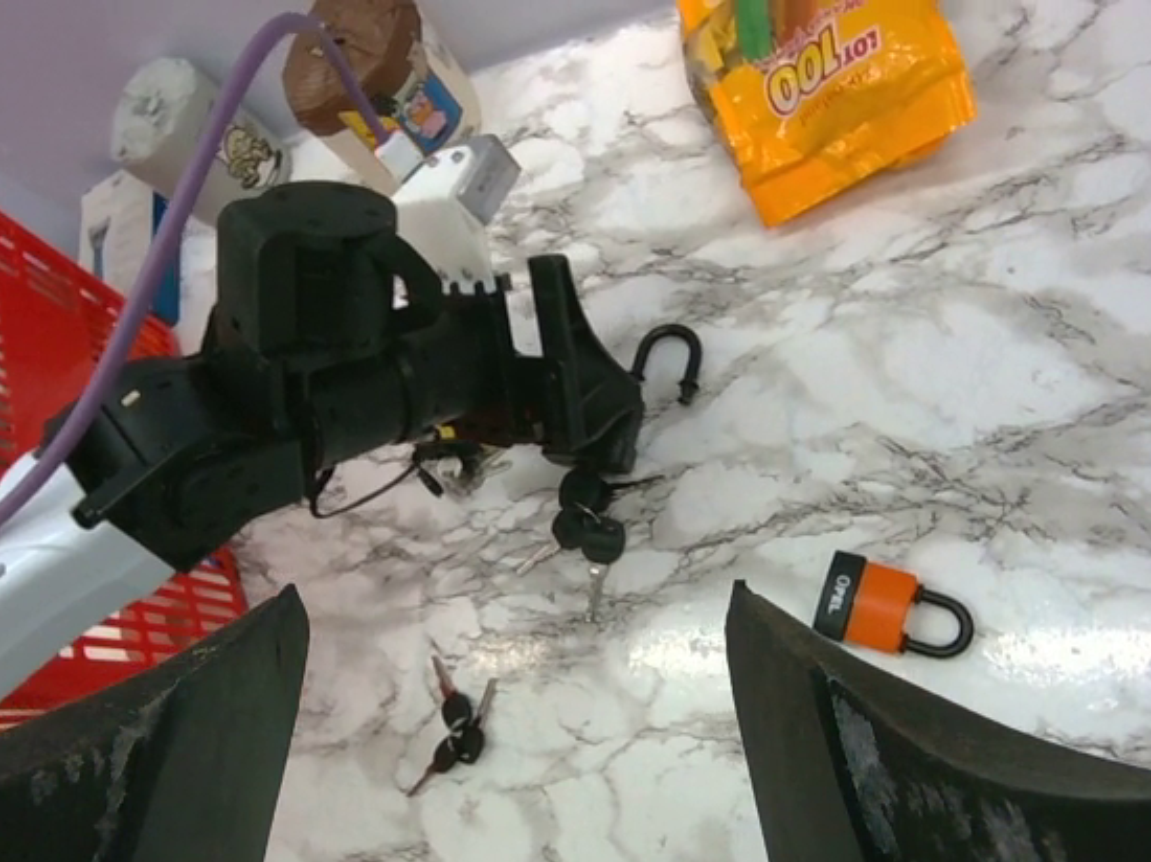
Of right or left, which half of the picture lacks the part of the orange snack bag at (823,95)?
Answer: Left.
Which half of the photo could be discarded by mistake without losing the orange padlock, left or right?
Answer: Left.
